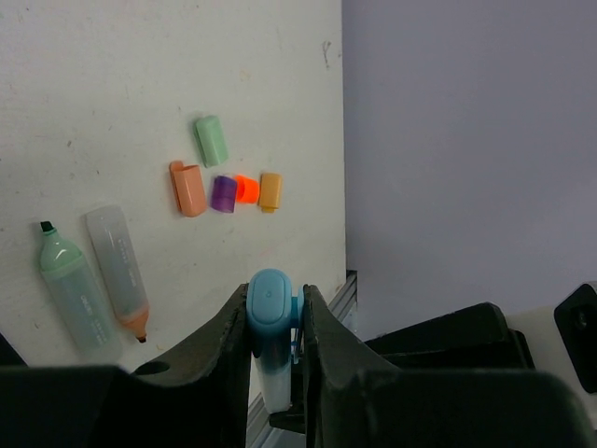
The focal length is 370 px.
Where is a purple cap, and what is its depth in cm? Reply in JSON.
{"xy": [225, 186], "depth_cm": 33.9}
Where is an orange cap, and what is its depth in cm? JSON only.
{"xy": [247, 190], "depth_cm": 37.4}
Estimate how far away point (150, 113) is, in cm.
26.7
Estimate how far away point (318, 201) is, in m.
0.60
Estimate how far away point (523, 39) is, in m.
0.60
